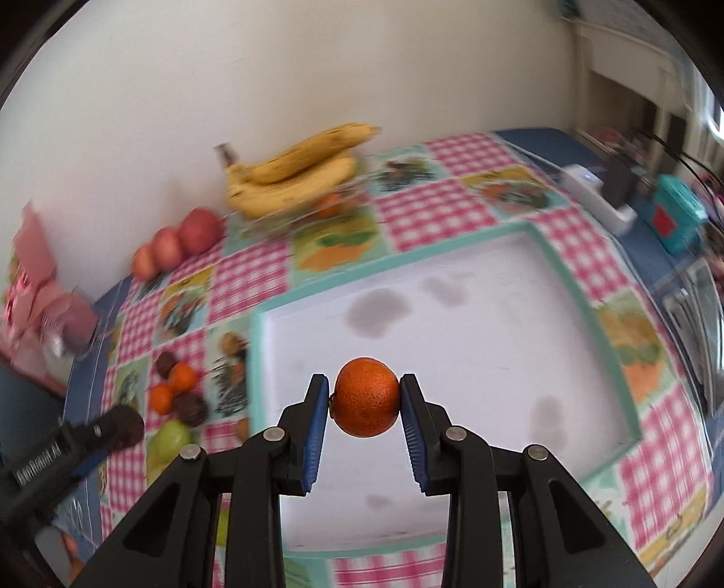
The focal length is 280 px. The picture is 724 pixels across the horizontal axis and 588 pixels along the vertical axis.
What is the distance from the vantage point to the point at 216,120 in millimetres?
321

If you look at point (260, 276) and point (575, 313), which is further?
point (260, 276)

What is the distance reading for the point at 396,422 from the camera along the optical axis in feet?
0.657

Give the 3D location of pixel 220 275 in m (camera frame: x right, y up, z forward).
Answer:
(-0.199, 0.051, 0.356)

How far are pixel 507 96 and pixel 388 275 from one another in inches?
17.54

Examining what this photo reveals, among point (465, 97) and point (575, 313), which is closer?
point (575, 313)

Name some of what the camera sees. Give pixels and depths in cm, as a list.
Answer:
- orange mandarin (367, 403): 10.8 cm
- white tray (453, 317): 23.2 cm

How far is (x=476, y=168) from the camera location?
0.344 m

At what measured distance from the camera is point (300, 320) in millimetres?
273

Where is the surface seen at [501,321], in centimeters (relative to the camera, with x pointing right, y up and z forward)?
(12.0, -0.9, 21.7)

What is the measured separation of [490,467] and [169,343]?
396mm

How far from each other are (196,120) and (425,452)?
506 mm

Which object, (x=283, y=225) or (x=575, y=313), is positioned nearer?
(x=575, y=313)

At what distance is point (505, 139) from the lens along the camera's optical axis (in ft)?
1.222

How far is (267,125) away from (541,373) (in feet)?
1.585

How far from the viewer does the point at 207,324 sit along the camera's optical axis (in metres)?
0.312

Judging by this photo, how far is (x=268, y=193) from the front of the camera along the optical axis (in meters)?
0.304

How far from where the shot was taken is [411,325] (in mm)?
239
